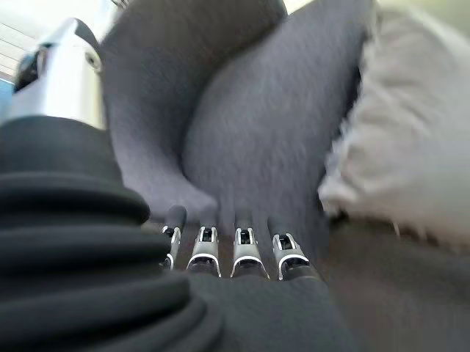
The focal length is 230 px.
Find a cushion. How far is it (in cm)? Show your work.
Position in the image: (407, 140)
Edge pixels: (392, 223), (444, 22)
Apparent span = √((444 - 392)² + (223 - 22)²) = 208 px
Physical span ≈ 33.3 cm
Distance = focal length · physical span / apparent span = 230 · 33.3 / 208 = 36.8 cm
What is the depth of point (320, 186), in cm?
40.1
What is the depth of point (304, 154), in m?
0.41
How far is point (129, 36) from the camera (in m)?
0.77
